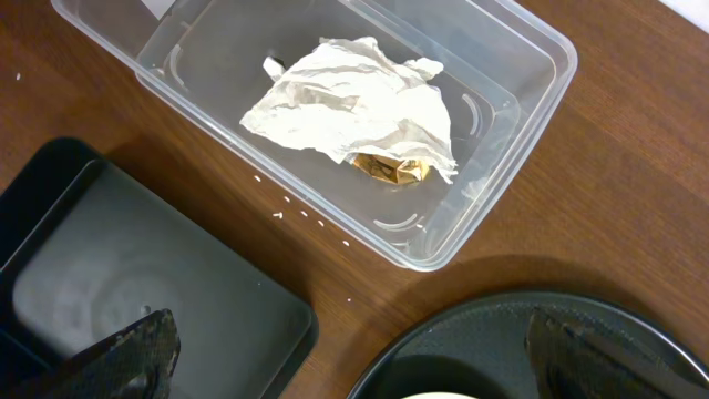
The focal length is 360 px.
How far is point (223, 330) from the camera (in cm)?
31.1
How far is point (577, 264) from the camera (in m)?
0.325
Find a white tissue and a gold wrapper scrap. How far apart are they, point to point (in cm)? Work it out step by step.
White tissue: pixel (350, 104), depth ~ 29.3 cm
Gold wrapper scrap: pixel (397, 172), depth ~ 30.0 cm
Offset in the image plane ~ 6.7 cm
Depth offset = 30.0 - 29.3 = 0.7 cm
Distance = sqrt(offset in the image plane**2 + depth offset**2) = sqrt(6.7**2 + 0.7**2) = 6.7 cm
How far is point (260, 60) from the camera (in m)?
0.345
